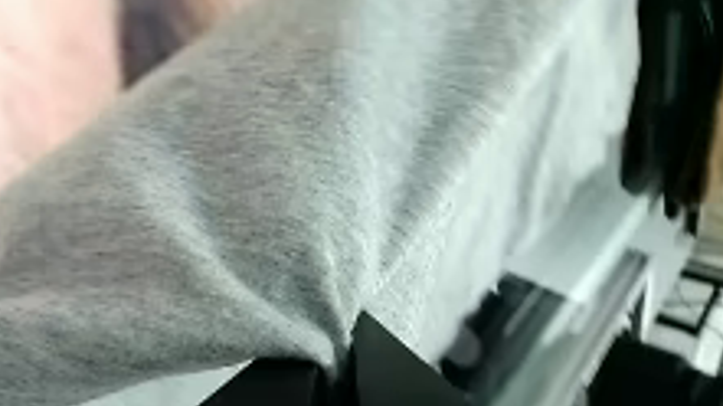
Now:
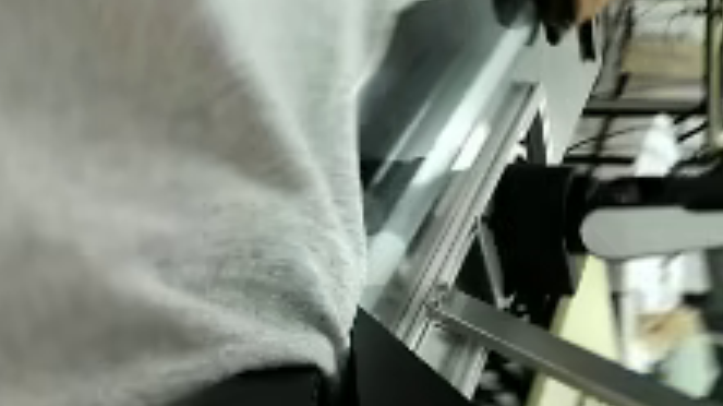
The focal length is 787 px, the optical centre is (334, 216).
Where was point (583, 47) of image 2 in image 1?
[688, 228]
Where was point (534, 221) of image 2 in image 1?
[631, 399]
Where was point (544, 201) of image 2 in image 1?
[646, 383]
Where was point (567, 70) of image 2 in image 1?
[671, 248]
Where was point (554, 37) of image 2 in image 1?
[674, 220]
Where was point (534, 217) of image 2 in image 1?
[632, 396]
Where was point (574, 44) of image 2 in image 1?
[682, 224]
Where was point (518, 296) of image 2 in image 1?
out of view
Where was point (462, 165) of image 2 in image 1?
[575, 328]
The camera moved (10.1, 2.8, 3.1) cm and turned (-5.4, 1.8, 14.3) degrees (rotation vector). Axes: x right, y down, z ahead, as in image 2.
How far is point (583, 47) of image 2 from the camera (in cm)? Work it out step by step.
In image 1: (688, 228)
Lens distortion: small
Corrected for the turn = (688, 228) rotated by (5.4, -1.8, -14.3) degrees = (645, 70)
Disparity in x = 645 - 583 = 62 px
Pixels from centre = 645 - 334 = 311 px
Depth = (focal length * move right - pixels from centre * move ahead) / disparity = (787 * 10.1 - 311 * 3.1) / 62 = (7948.7 - 964.1) / 62 = 6984.6 / 62 = 112.7 cm
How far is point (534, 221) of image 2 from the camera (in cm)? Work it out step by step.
In image 1: (631, 399)
Lens distortion: small
Corrected for the turn = (631, 399) rotated by (5.4, -1.8, -14.3) degrees = (626, 248)
Disparity in x = 626 - 534 = 92 px
Pixels from centre = 626 - 334 = 292 px
Depth = (focal length * move right - pixels from centre * move ahead) / disparity = (787 * 10.1 - 292 * 3.1) / 92 = (7948.7 - 905.2) / 92 = 7043.5 / 92 = 76.6 cm
